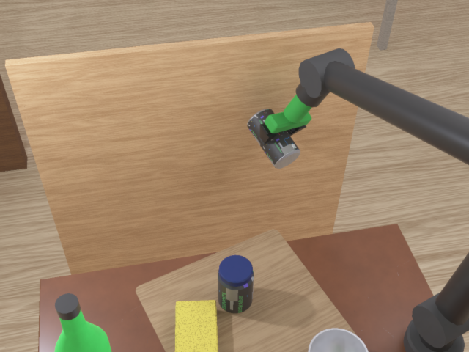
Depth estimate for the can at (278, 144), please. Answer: 1.28 metres
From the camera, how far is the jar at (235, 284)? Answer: 1.05 metres
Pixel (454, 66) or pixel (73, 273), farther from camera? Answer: pixel (454, 66)
